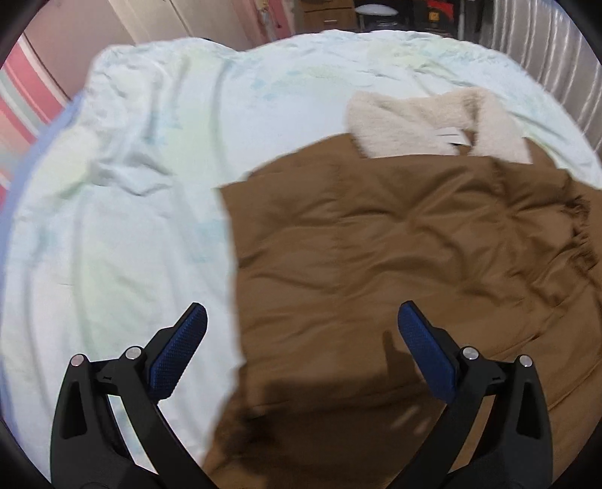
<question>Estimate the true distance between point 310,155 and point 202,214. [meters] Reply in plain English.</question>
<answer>Roughly 0.157 m.</answer>
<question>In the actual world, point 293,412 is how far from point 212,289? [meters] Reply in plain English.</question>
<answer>It's about 0.157 m.</answer>
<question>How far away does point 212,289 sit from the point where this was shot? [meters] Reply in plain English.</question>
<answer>Maybe 0.243 m.</answer>
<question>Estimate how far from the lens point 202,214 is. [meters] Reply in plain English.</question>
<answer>0.283 m.</answer>
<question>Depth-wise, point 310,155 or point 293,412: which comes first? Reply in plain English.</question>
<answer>It's point 293,412.</answer>
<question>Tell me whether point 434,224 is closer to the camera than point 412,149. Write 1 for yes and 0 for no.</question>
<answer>1</answer>
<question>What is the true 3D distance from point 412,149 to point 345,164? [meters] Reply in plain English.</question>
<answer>My estimate is 0.078 m.</answer>
